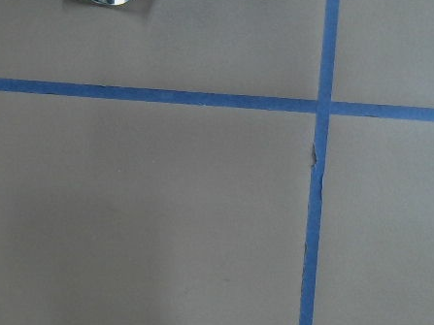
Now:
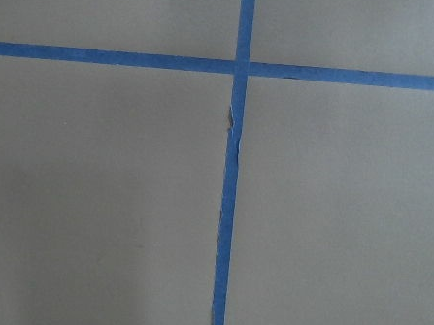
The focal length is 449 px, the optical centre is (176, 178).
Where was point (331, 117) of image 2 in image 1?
[411, 154]
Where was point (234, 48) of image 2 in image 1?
[316, 88]
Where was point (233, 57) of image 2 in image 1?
[315, 97]
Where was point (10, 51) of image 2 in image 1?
[101, 94]
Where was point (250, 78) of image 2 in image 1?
[332, 116]
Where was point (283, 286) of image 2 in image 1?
[368, 318]
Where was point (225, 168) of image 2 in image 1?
[309, 203]
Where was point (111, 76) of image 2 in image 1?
[198, 116]
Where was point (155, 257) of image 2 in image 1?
[242, 290]
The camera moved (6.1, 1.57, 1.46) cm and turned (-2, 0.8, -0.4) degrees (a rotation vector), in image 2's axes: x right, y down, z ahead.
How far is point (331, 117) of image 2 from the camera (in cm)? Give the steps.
In image 1: (411, 154)
Lens distortion: small
With the camera's turn undone = (411, 154) rotated by (2, -0.8, 0.4) degrees = (404, 140)
Disparity in x = 404 - 331 = 73 px
Pixels from centre = 404 - 176 = 228 px
Depth = (focal length * move right - pixels from centre * move ahead) / disparity = (449 * 6.1 - 228 * 1.46) / 73 = (2738.9 - 332.88) / 73 = 2406.02 / 73 = 33.0 cm
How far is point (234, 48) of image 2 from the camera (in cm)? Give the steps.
In image 1: (316, 88)
Lens distortion: small
With the camera's turn undone = (316, 88) rotated by (2, -0.8, 0.4) degrees = (311, 73)
Disparity in x = 311 - 234 = 77 px
Pixels from centre = 311 - 176 = 135 px
Depth = (focal length * move right - pixels from centre * move ahead) / disparity = (449 * 6.1 - 135 * 1.46) / 77 = (2738.9 - 197.1) / 77 = 2541.8 / 77 = 33.0 cm
